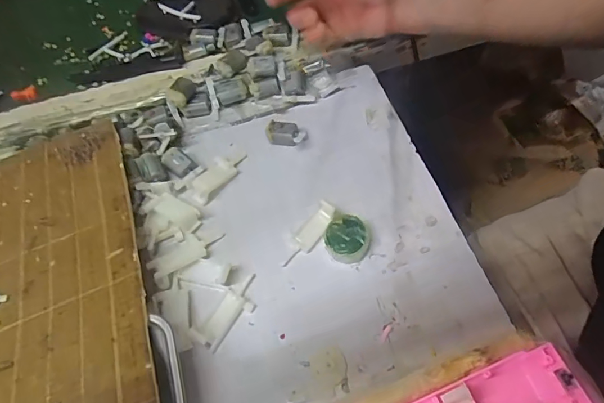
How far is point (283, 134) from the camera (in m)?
0.379
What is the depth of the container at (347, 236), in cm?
32.4
